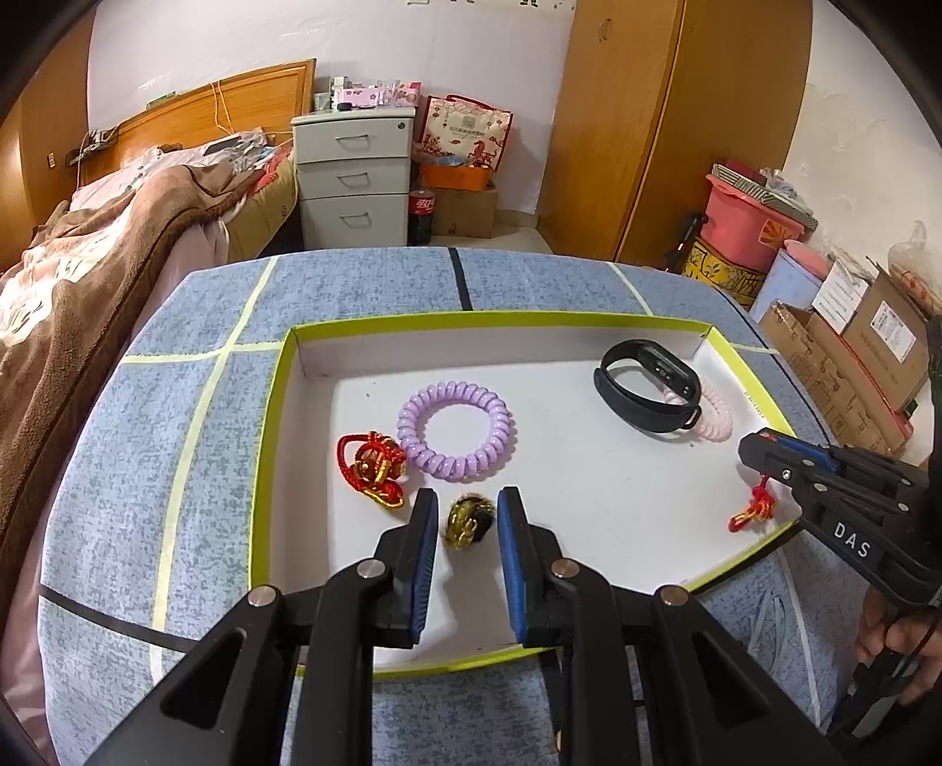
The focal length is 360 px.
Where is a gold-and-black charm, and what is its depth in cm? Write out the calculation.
Pixel: (468, 519)
Endpoints: (462, 548), (478, 493)
Apparent span = √((478 - 462)² + (548 - 493)²) = 57 px
Actual span ≈ 2.2 cm
Distance from the camera = focal length · actual span / apparent span = 360 · 2.2 / 57 = 13.9 cm
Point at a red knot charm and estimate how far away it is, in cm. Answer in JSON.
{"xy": [753, 506], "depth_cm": 14.3}
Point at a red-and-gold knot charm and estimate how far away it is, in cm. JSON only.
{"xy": [373, 468], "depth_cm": 13.4}
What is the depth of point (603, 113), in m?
0.826
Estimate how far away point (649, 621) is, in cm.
5.8
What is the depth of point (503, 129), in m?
1.129
